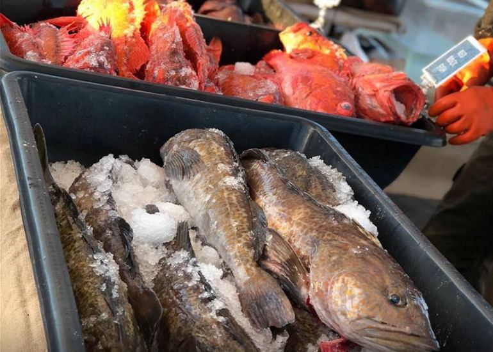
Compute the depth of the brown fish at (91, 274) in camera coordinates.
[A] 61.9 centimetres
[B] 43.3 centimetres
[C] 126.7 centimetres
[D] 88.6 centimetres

[C] 126.7 centimetres

